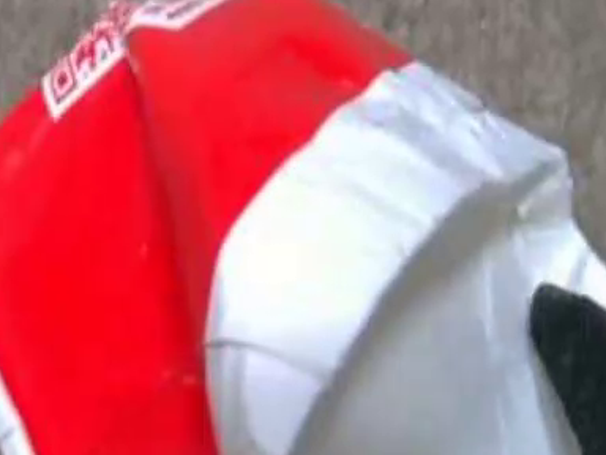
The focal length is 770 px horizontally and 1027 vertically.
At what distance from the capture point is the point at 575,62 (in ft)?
0.601

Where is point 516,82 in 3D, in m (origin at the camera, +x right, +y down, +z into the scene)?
(0.044, -0.023, 0.181)

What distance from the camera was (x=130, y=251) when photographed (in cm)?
12.5

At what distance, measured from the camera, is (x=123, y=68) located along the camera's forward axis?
5.07 inches

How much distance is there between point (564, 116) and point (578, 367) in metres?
0.068

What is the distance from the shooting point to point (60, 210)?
4.94 inches

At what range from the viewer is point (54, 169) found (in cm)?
12.6

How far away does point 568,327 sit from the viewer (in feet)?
0.412

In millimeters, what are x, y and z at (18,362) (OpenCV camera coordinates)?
(-48, 17, 122)

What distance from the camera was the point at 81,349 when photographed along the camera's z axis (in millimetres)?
123

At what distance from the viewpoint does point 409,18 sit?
0.589 feet
